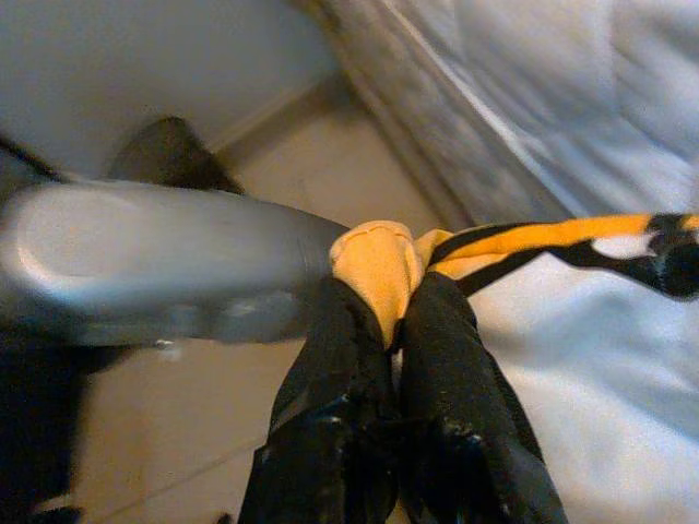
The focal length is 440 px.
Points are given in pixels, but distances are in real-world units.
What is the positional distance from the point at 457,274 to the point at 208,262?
180 mm

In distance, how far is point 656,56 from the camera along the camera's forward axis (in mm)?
181

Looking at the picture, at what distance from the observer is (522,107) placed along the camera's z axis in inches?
10.93

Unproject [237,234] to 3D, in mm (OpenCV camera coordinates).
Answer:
(-66, -13, 267)

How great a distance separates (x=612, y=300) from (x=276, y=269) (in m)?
0.213

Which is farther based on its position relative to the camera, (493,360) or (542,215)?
(542,215)

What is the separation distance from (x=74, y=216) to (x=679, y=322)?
25.3cm

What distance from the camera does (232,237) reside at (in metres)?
0.263

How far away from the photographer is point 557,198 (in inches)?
11.06

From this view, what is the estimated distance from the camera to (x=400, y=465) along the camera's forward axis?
0.065 m

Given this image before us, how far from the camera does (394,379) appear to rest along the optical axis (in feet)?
0.237

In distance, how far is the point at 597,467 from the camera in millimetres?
88

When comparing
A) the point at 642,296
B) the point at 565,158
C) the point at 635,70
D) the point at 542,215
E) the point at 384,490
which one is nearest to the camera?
the point at 384,490

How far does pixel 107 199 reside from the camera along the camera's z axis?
241 millimetres

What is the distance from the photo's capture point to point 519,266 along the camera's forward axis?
0.098 meters

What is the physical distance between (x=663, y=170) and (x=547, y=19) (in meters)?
0.102

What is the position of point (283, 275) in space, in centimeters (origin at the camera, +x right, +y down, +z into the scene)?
(-4.1, 1.2, 28.0)

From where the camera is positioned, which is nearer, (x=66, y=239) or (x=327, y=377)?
(x=327, y=377)

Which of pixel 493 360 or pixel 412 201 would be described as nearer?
pixel 493 360

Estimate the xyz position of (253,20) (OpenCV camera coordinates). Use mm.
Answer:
(-201, -501, 941)

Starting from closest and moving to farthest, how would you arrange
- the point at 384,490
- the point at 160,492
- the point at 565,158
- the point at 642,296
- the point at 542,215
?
the point at 384,490
the point at 642,296
the point at 565,158
the point at 542,215
the point at 160,492

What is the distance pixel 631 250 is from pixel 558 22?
189 millimetres

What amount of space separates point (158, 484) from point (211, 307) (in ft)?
2.749
